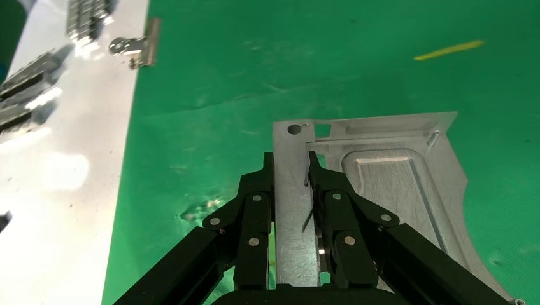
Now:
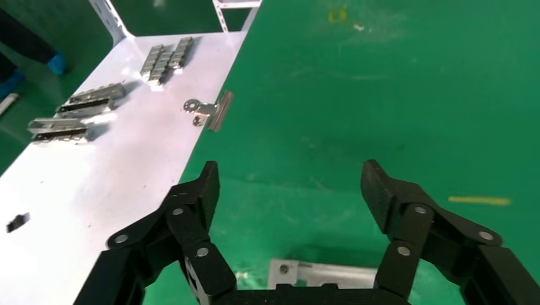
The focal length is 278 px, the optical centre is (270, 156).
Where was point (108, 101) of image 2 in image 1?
[43, 76]
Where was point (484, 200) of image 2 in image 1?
[453, 48]
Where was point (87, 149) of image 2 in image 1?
[43, 133]
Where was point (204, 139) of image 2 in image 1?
[142, 78]
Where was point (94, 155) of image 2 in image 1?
[51, 136]
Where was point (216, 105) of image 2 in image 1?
[145, 38]
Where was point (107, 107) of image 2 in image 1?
[45, 82]
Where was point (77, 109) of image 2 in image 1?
[14, 94]
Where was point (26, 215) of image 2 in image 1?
[7, 214]
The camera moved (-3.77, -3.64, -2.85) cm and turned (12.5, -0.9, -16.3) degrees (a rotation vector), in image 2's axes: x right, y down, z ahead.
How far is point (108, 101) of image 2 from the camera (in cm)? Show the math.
Match in image 1: (43, 76)
Lens distortion: small
Corrected for the turn = (43, 76) rotated by (-12.5, 0.9, 16.3) degrees = (84, 84)
Disparity in x = 84 - 108 = -24 px
Pixels from centre = 84 - 270 = -186 px
Depth = (focal length * move right - pixels from centre * move ahead) / disparity = (278 * (-3.77) - (-186) * (-2.85)) / (-24) = (-1048.06 - 530.1) / (-24) = -1578.16 / (-24) = 65.8 cm
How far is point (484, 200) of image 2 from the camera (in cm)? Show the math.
Match in image 1: (453, 48)
Lens distortion: small
Corrected for the turn = (453, 48) rotated by (-12.5, 0.9, 16.3) degrees = (466, 165)
Disparity in y = 165 - 200 = -35 px
Pixels from centre = 165 - 156 = 9 px
Depth = (focal length * move down - pixels from centre * move ahead) / disparity = (278 * (-3.64) - 9 * (-2.85)) / (-35) = (-1011.92 - (-25.65)) / (-35) = -986.27 / (-35) = 28.2 cm
